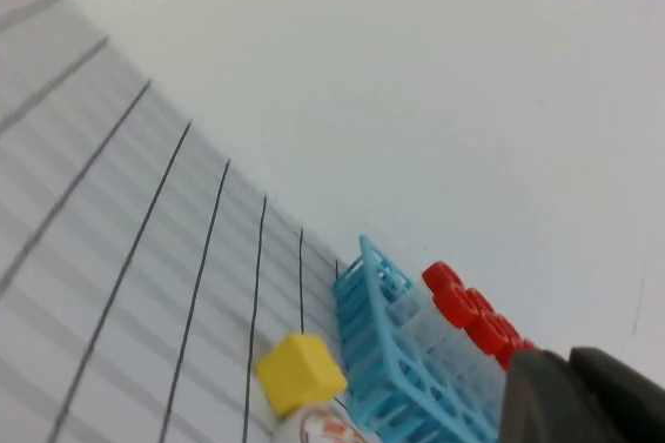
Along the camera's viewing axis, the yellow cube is 41 cm out.
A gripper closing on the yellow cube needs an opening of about 5 cm.
